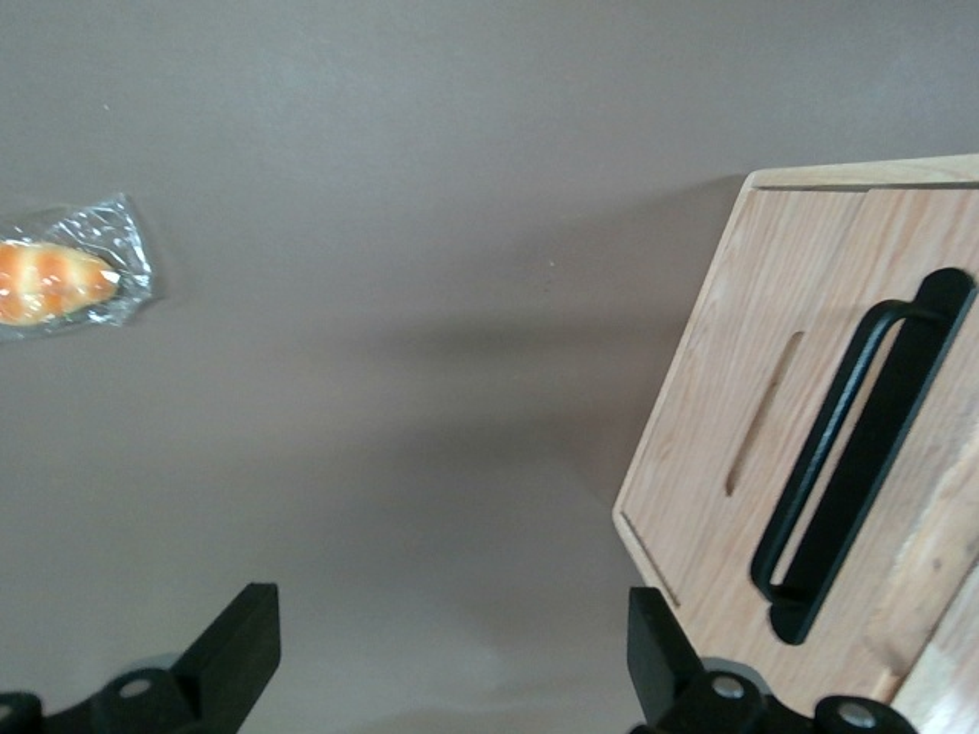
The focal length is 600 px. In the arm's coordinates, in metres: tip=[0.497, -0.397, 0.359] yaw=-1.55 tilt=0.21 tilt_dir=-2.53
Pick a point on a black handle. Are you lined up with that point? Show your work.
Black handle: pixel (933, 317)
Where the gripper would land: (426, 299)
Offset right in the picture ≈ 0.230 m
Offset up in the picture ≈ 0.036 m (measured parallel to the ground, though from here the point appears below the landing spot)
Picture right, in the arm's axes = (cos(yaw), sin(yaw)) = (cos(-1.55), sin(-1.55)) = (0.021, -1.000)
Picture up, in the arm's axes = (-sin(yaw), cos(yaw)) = (1.000, 0.021)
Move = offset right × picture right + offset up × picture up = 0.230 × (0.021, -1.000) + 0.036 × (1.000, 0.021) = (0.041, -0.229) m
Goal = tip + move = (0.497, -0.397) + (0.041, -0.229) = (0.538, -0.626) m
Distance to move = √(0.041² + (-0.229)²) = 0.233 m
Lined up (within 0.02 m)? 0.233 ≥ 0.02, so no
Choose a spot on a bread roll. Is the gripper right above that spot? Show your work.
Bread roll: pixel (49, 282)
Where the gripper would land: (426, 299)
Offset right in the picture ≈ -0.268 m
Offset up in the picture ≈ 0.031 m
Picture right, in the arm's axes = (cos(yaw), sin(yaw)) = (cos(-1.55), sin(-1.55)) = (0.021, -1.000)
Picture up, in the arm's axes = (-sin(yaw), cos(yaw)) = (1.000, 0.021)
Move = offset right × picture right + offset up × picture up = -0.268 × (0.021, -1.000) + 0.031 × (1.000, 0.021) = (0.025, 0.269) m
Goal = tip + move = (0.497, -0.397) + (0.025, 0.269) = (0.522, -0.128) m
Distance to move = √(0.025² + 0.269²) = 0.270 m
Lined up (within 0.02 m)? 0.270 ≥ 0.02, so no
